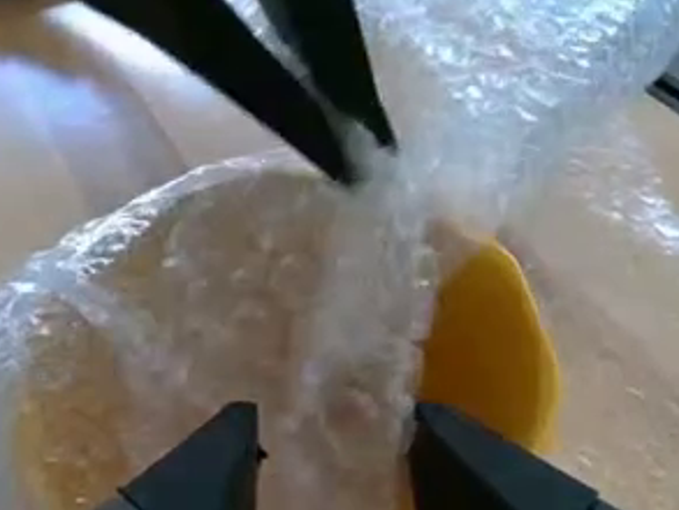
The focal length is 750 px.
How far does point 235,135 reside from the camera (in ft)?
1.008

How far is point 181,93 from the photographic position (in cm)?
32.8

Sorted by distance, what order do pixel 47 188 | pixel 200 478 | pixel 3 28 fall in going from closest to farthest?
pixel 200 478
pixel 47 188
pixel 3 28

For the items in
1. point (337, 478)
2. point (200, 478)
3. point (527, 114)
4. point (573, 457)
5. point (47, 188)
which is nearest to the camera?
point (200, 478)

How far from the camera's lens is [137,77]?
33.8 cm

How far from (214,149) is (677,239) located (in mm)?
171

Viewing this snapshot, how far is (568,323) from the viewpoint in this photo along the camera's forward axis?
9.37 inches

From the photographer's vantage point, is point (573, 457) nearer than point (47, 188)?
Yes

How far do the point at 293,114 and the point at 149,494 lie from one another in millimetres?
79

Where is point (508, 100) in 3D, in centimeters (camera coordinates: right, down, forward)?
(3.3, -3.0, 15.5)

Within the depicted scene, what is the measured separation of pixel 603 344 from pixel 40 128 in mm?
238

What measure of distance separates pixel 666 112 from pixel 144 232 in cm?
23.5

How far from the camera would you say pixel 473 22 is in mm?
171

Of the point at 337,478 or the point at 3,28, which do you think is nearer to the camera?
the point at 337,478

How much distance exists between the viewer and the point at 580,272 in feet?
0.827

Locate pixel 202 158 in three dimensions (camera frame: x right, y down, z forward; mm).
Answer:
(-55, -38, 298)

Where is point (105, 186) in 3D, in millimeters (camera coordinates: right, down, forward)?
(-92, -27, 289)

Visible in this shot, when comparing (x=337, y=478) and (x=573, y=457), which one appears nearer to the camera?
(x=337, y=478)

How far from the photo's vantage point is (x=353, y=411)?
119 millimetres

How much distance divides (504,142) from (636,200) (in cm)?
14.6

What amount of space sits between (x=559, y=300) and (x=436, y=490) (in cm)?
16.4

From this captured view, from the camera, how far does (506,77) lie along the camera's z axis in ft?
0.522

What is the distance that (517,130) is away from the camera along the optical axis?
0.493 ft
